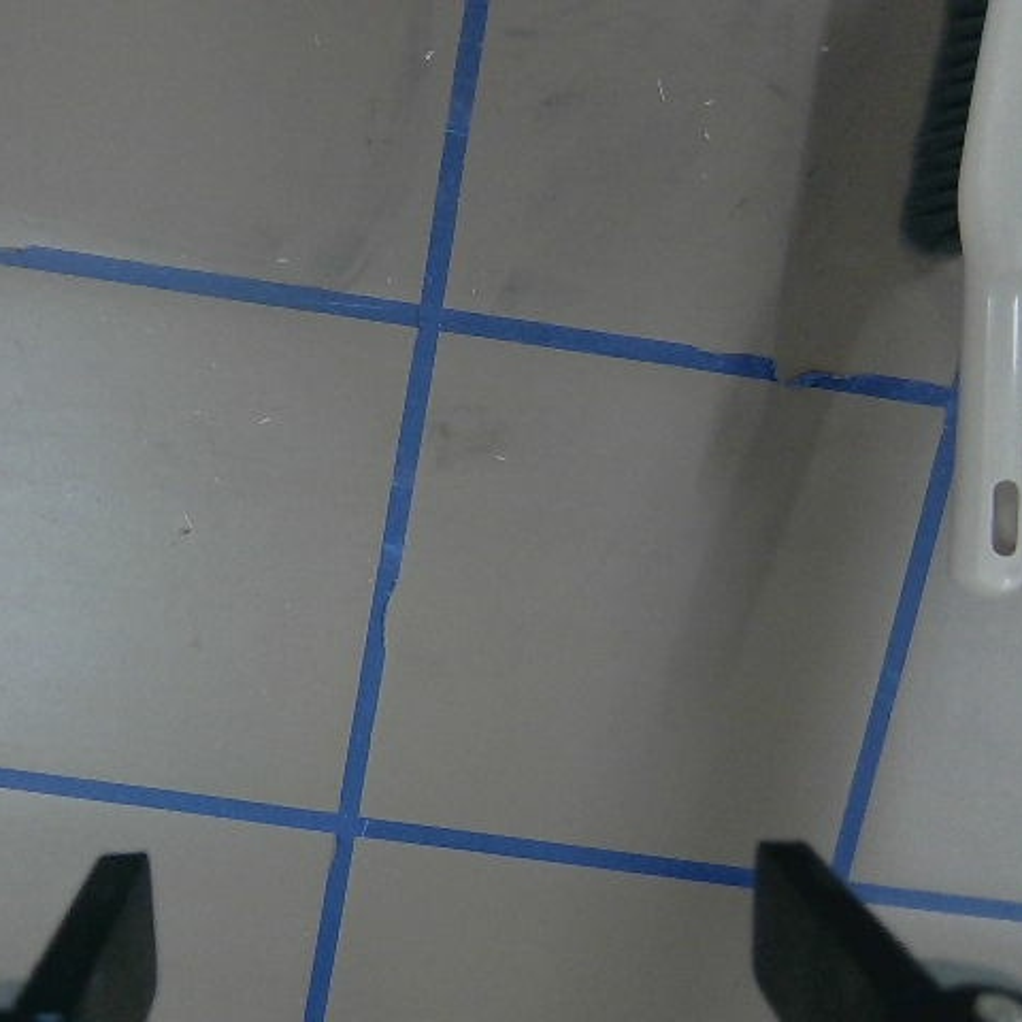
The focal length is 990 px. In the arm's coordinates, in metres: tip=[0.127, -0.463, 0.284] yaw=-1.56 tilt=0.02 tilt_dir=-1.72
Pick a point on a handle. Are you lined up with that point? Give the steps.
Handle: pixel (995, 356)
Going straight down, the gripper lands at: (393, 574)
Error right in the picture ≈ 0.222 m
Error up in the picture ≈ 0.089 m
Picture right, in the arm's axes = (cos(yaw), sin(yaw)) = (cos(-1.56), sin(-1.56)) = (0.011, -1.000)
Picture up, in the arm's axes = (-sin(yaw), cos(yaw)) = (1.000, 0.011)
Move = error right · picture right + error up · picture up = 0.222 · (0.011, -1.000) + 0.089 · (1.000, 0.011) = (0.091, -0.221) m
Goal = tip + move = (0.127, -0.463) + (0.091, -0.221) = (0.218, -0.684) m
Distance to move = √(0.091² + (-0.221)²) = 0.239 m
Lined up (within 0.02 m)? 0.239 ≥ 0.02, so no
